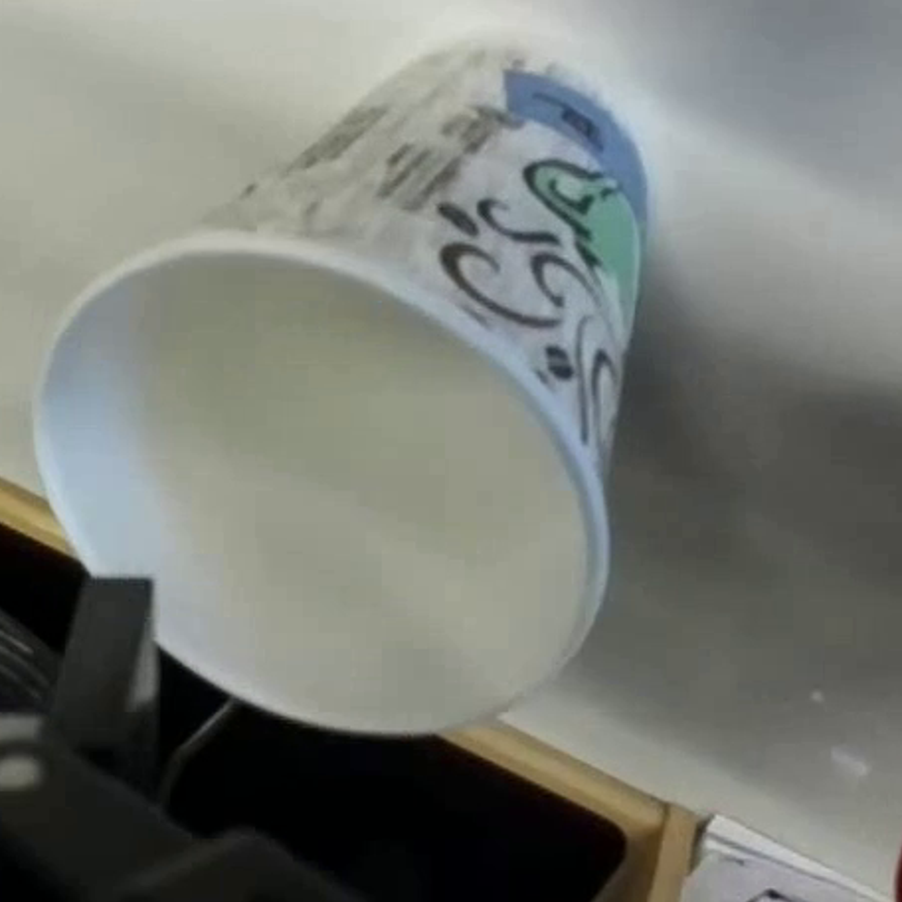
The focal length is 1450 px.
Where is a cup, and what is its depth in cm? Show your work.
Position in the image: (329, 392)
Opposite edges: (247, 189), (569, 657)
Span in pixels = √((569 − 247)² + (657 − 189)²) = 568 px
Real span ≈ 8.1 cm
Depth = focal length × real span / span in pixels = 1450 × 8.1 / 568 = 20.7 cm
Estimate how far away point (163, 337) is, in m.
0.209
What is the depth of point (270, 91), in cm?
30.7
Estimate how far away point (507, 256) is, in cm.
20.6
